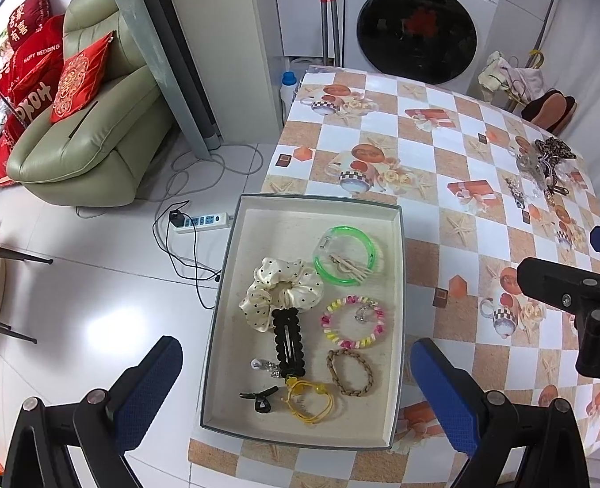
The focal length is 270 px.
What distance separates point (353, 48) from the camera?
91.8 cm

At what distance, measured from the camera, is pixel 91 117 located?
0.63 metres

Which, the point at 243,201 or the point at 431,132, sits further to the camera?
the point at 431,132

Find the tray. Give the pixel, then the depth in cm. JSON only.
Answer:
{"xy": [398, 268], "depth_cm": 32.3}

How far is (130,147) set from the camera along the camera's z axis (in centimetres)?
77.6

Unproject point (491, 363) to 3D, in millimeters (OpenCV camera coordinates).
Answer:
(260, 155, 274)

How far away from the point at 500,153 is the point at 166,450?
1298 millimetres

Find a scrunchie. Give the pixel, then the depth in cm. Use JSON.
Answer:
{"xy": [281, 290], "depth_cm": 31.1}

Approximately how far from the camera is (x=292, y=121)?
454 millimetres

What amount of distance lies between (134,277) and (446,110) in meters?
1.17

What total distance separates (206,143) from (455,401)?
4.132ft

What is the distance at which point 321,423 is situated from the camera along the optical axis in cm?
26.1

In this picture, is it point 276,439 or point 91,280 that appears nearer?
point 276,439

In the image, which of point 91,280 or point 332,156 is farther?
point 91,280

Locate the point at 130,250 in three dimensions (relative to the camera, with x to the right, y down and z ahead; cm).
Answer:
(-72.5, 1.7, 101.0)

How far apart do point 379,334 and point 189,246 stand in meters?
0.88

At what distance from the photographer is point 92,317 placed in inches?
35.37

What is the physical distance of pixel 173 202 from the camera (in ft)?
3.57

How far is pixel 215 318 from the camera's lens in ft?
0.94
